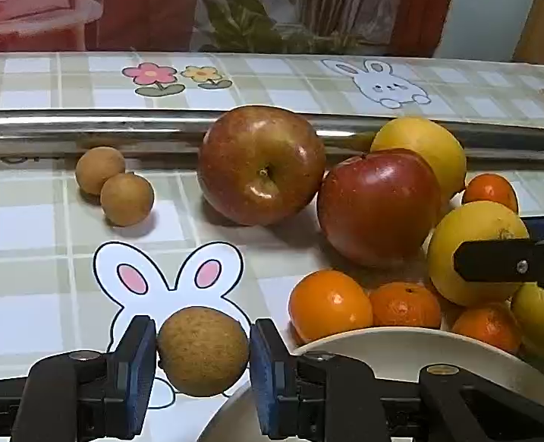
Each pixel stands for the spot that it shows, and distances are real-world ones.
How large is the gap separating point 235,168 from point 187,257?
0.154 feet

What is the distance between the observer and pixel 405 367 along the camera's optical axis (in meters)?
0.223

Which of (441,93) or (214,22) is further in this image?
(214,22)

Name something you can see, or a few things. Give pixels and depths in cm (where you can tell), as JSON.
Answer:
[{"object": "white plate", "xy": [461, 355]}, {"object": "small brown fruit", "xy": [203, 360], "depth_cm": 13.1}]

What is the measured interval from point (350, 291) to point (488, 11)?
1008 millimetres

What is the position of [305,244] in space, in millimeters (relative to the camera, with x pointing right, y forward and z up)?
(17, 286, -12)

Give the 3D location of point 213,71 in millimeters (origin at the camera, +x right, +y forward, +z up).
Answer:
(-42, 411, 112)

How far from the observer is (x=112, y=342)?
0.219m

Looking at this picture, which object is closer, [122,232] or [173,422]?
[173,422]

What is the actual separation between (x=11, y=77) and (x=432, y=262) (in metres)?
0.294

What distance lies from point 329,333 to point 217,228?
88 mm

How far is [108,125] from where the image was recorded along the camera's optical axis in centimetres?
29.1

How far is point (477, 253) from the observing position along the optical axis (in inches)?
8.32

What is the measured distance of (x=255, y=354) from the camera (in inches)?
5.11

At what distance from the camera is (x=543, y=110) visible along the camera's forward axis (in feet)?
1.614

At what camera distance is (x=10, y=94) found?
0.332 meters

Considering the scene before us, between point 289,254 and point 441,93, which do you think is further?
point 441,93

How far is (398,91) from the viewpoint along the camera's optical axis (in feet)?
1.479
